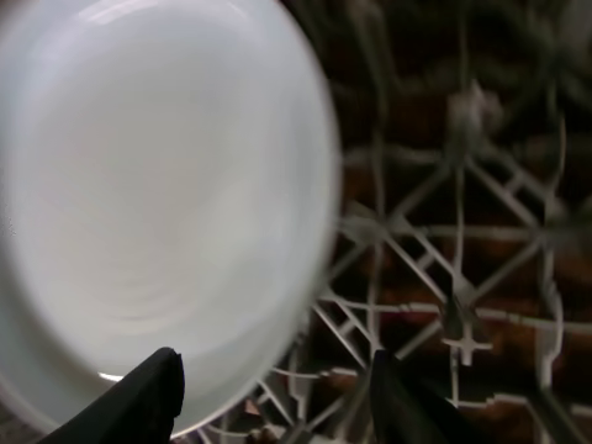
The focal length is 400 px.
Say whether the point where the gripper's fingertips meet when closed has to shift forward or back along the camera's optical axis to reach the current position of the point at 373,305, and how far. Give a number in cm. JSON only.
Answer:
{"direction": "forward", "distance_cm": 9.0}

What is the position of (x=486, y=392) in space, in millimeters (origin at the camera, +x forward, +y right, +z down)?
(169, 78, 71)

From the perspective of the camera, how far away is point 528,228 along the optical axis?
16.6 centimetres

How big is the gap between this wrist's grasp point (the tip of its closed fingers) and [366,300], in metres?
0.10

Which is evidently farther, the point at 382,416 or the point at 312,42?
the point at 312,42

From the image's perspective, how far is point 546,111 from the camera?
16.5 centimetres

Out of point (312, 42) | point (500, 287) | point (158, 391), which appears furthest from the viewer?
point (312, 42)

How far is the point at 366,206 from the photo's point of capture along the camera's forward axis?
0.610ft

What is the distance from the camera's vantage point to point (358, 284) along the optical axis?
18.7 cm

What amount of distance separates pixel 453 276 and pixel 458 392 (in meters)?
0.05

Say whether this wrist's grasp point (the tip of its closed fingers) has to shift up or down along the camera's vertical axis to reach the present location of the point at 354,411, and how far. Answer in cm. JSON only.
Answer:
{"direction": "down", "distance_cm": 5.4}

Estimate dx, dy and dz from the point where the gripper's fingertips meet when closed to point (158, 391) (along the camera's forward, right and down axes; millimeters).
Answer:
(-18, -21, -1)

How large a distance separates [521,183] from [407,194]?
4.4 cm

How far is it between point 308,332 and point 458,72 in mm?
135

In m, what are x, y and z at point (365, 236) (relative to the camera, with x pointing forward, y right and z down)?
(0.186, 0.032, 0.007)

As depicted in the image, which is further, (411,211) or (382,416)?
(411,211)

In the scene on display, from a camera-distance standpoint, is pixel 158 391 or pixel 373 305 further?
pixel 373 305

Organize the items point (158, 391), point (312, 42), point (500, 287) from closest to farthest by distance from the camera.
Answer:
1. point (158, 391)
2. point (500, 287)
3. point (312, 42)

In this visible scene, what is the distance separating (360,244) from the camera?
0.19 m

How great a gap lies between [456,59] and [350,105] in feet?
0.16

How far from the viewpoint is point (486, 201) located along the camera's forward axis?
0.17 metres

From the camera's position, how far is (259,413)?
0.666 feet

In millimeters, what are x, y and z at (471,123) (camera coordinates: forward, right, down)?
(174, 74, -42)

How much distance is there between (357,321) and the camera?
187 mm

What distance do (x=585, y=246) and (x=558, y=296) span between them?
22mm

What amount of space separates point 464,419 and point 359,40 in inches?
6.64

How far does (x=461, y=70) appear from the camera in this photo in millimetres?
176
